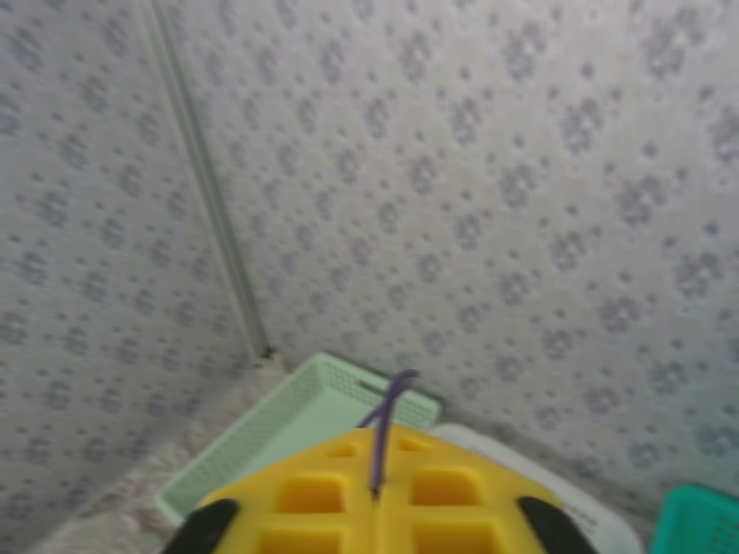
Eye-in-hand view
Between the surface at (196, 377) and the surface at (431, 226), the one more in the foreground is the surface at (431, 226).
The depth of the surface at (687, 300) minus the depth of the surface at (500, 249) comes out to -9.8 cm.
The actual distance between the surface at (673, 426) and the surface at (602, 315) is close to 15.4 cm.
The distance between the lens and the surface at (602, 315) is 48.9 cm.
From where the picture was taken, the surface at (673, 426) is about 50.2 cm away.
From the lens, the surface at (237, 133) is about 70.8 cm away.
